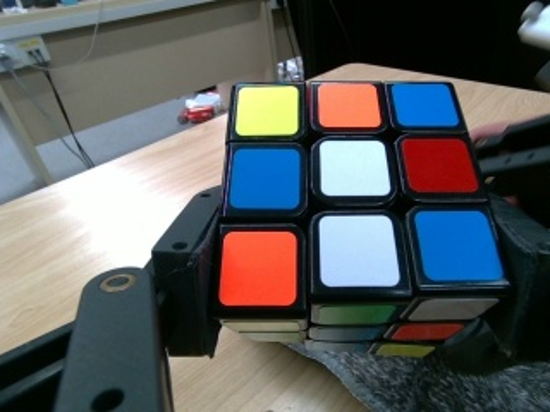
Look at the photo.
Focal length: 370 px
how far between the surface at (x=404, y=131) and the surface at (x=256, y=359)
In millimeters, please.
About 171 mm.
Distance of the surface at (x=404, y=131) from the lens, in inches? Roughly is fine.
Around 4 in.
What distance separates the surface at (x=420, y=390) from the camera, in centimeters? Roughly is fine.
Depth: 18 cm.
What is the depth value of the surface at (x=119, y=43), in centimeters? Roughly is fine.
Around 144 cm.
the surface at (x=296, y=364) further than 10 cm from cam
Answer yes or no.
yes
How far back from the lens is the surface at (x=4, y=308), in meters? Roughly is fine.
The camera is 0.28 m from the surface at (x=4, y=308).
